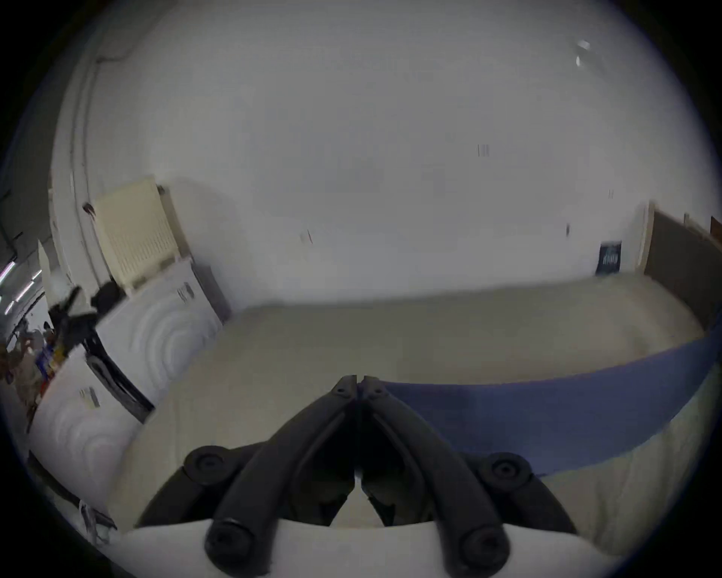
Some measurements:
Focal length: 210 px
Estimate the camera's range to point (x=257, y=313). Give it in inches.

32.1 in

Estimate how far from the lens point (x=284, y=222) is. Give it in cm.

71.9 cm

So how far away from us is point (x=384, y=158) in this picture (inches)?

21.6 in

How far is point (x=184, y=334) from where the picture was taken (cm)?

71.8 cm

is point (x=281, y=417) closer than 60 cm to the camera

yep

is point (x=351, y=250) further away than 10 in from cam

yep

